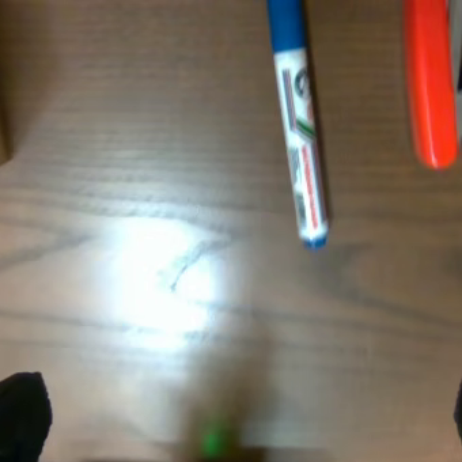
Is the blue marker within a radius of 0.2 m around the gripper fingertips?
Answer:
Yep.
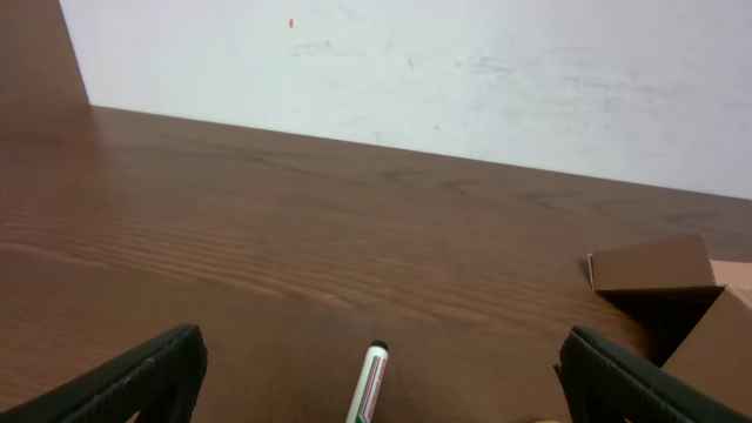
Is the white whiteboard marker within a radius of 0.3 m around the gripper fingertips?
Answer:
Yep.
